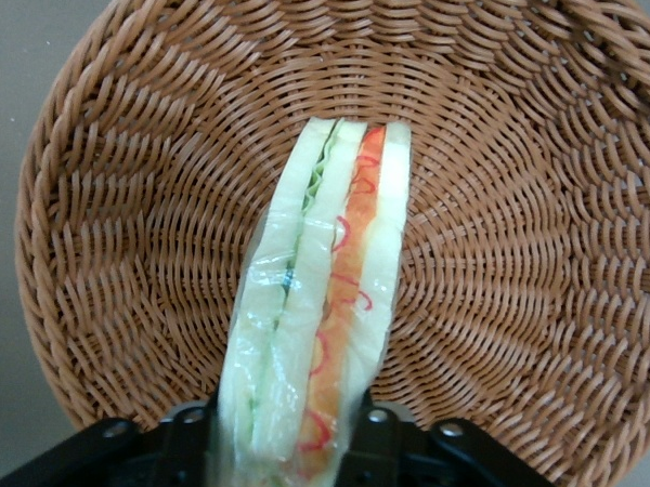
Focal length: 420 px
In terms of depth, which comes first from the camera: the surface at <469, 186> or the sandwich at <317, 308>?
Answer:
the sandwich at <317, 308>
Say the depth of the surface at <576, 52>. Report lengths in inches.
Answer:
6 in
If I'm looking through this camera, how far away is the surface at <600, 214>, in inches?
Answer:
8 in
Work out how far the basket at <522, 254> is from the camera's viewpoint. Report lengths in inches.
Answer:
8 in
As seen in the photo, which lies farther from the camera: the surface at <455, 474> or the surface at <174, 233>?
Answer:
the surface at <174, 233>
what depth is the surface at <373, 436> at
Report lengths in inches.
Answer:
4 in
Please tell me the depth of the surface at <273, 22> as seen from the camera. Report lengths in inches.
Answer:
7 in
